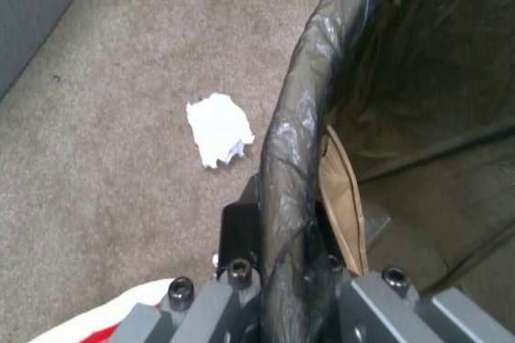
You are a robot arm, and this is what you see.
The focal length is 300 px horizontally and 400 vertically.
In reality, the white tissue wad is 9.0 centimetres wide.
From the lens, the white tissue wad is about 49.4 centimetres away.
